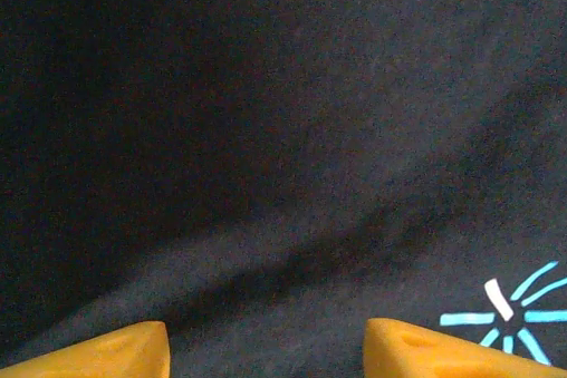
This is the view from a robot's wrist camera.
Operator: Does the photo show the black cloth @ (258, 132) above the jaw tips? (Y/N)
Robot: Y
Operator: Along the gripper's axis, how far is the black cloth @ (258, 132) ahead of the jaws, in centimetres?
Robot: 4.6 cm
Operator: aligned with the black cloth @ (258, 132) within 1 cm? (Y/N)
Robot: N
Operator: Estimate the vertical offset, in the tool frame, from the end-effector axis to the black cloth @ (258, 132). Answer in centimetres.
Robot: 3.1 cm up
